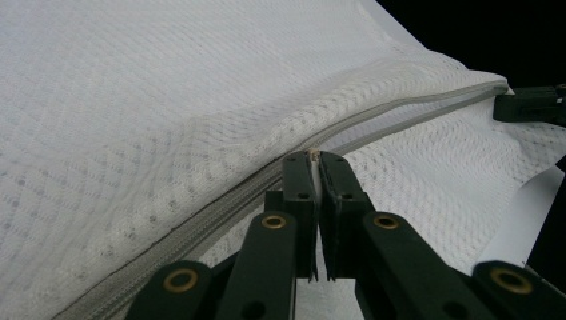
Distance, the surface at (187, 66) to the surface at (515, 236), in centimeters? Round it. Write numbers in words. -> Twenty-five centimetres.
how far away is the surface at (515, 236) from the camera in this shot
Report lengths in centimeters. Round it. Write numbers in words. -> Twenty-one centimetres.
In this photo, does the surface at (111, 228) lie less than 19 centimetres from the point the shot was taken from? (yes/no) -> Yes.
